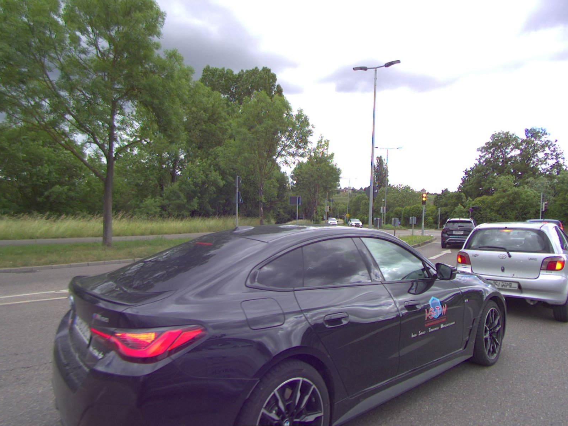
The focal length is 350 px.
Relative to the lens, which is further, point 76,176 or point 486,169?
point 486,169

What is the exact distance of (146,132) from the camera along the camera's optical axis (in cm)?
1713

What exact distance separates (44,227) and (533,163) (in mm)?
56001

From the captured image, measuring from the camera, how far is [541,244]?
17.9ft

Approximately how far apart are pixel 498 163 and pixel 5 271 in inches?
2346

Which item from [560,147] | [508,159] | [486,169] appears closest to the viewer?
[560,147]

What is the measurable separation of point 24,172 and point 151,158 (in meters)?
12.5

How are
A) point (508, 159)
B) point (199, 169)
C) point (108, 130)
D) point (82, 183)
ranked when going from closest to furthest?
1. point (108, 130)
2. point (199, 169)
3. point (82, 183)
4. point (508, 159)

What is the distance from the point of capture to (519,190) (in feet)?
138

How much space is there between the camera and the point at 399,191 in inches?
3053

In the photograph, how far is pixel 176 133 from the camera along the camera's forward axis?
15128 millimetres

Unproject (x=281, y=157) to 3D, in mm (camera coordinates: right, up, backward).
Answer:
(-213, 3957, -25760)

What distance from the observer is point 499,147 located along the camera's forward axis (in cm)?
5229

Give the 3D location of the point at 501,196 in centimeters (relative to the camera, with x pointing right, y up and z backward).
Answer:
(2663, 197, -4343)

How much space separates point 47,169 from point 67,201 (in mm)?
5499

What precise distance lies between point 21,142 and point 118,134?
23.0 meters

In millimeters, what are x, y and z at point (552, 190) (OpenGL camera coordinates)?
(34958, 2769, -46154)

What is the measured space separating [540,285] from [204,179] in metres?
31.3

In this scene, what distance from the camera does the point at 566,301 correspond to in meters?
6.53

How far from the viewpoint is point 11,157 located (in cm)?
3325

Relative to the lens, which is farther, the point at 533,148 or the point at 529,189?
the point at 533,148

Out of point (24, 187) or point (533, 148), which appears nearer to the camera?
point (24, 187)

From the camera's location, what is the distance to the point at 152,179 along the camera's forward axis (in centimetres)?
3381
